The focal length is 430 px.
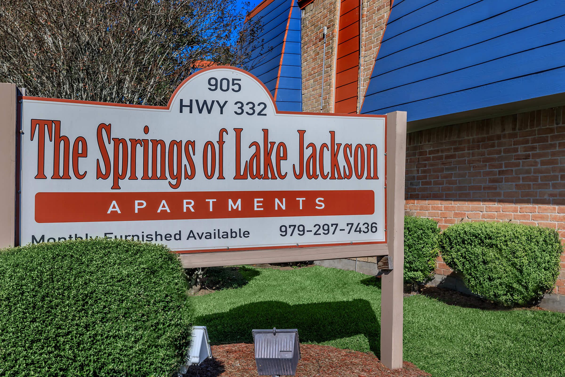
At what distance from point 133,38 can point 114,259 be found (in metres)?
5.77

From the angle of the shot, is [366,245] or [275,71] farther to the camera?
[275,71]

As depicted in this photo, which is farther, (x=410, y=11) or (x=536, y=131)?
(x=410, y=11)

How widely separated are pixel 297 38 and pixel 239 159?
9353 millimetres

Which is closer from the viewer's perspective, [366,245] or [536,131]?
[366,245]

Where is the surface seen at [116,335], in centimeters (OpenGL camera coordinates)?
(-95, -84, -245)

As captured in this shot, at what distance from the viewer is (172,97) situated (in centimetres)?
349

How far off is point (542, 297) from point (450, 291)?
69.8 inches

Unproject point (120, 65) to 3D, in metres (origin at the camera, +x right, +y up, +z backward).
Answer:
(-2.64, 2.00, -6.97)

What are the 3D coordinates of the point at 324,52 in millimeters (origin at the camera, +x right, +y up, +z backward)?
(1069, 3439, -10828)

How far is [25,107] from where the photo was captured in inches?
123

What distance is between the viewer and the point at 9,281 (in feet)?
7.76

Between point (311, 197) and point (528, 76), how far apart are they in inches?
147

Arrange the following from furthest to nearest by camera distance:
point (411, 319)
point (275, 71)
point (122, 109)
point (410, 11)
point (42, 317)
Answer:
1. point (275, 71)
2. point (410, 11)
3. point (411, 319)
4. point (122, 109)
5. point (42, 317)

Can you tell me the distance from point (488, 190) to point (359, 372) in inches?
178

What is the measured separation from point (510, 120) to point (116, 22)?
6642 mm

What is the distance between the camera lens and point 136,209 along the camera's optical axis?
3.37 m

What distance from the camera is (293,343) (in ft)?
12.0

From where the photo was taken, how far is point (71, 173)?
10.5ft

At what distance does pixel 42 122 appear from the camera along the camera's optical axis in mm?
3160

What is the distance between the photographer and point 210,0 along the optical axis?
8.59 meters

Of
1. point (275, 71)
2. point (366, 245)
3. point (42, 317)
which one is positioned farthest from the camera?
point (275, 71)

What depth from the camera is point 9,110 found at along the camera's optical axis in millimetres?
3057
